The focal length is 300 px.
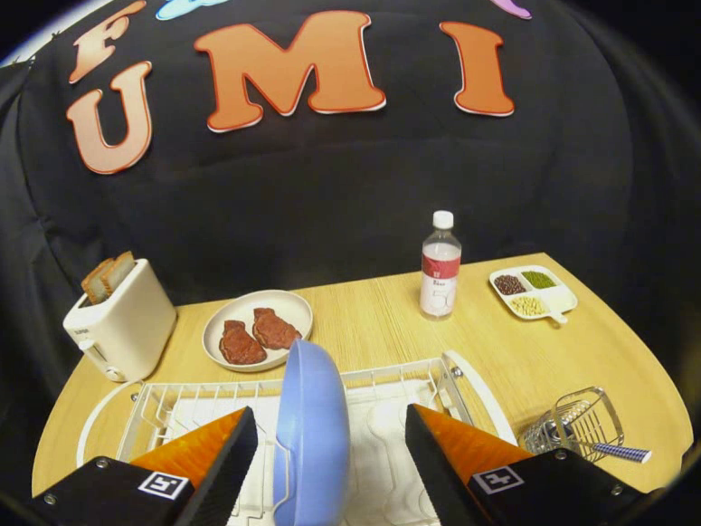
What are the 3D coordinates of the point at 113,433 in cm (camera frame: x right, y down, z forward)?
(-35.5, 28.4, 26.0)

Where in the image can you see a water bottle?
(440, 266)

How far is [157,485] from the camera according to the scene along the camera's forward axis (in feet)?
0.16

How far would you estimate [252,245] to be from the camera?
63.2 centimetres

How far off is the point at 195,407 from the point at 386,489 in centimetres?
27.9

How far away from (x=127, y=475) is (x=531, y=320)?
54.9 cm

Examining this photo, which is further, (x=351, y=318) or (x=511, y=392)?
(x=351, y=318)

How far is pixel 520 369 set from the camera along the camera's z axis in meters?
0.34

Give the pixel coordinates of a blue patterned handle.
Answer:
(617, 451)

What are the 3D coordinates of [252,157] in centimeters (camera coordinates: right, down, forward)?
(-18.7, -24.4, 53.2)

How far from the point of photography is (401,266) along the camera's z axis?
68.2 centimetres

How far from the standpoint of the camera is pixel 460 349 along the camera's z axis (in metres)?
0.40

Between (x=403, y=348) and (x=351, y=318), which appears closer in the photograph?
(x=403, y=348)

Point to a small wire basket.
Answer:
(576, 424)

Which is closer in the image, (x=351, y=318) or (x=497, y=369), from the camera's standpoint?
(x=497, y=369)

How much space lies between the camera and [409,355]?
15.80 inches

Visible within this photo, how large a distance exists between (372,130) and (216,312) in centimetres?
49.2

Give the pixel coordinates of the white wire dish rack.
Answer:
[390,384]

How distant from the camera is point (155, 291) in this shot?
1.521 ft

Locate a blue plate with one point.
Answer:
[310, 448]

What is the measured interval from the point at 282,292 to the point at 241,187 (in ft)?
0.86

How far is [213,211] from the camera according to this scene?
1.914ft
